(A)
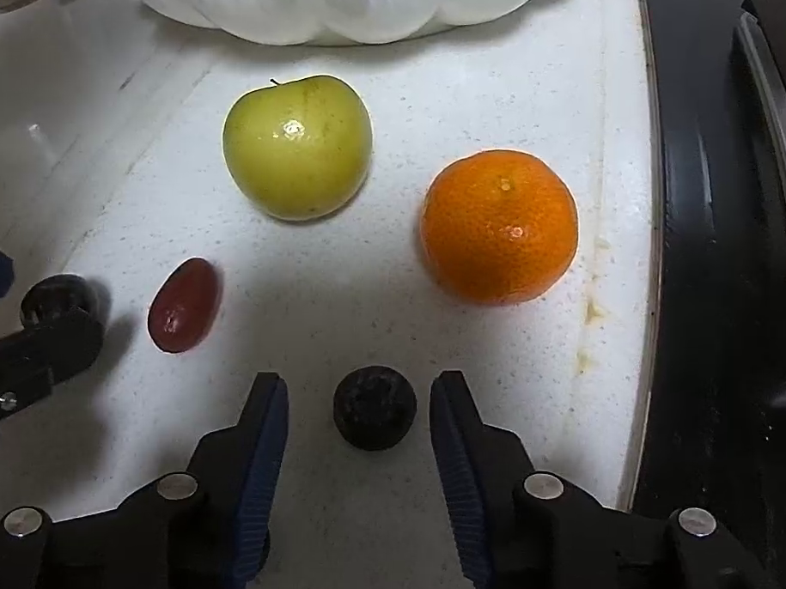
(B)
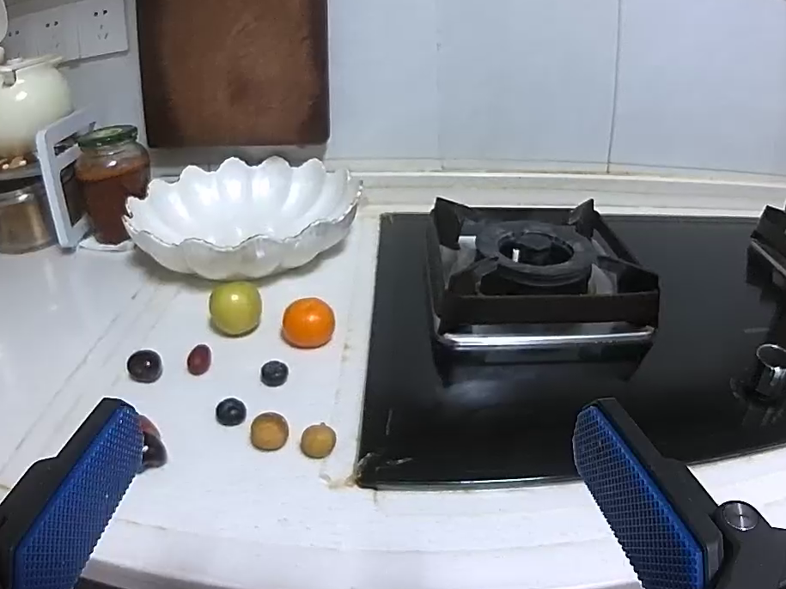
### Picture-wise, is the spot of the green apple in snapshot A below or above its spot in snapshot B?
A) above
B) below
A)

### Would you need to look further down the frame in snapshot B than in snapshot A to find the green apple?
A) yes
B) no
A)

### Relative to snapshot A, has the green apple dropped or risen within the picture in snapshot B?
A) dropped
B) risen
A)

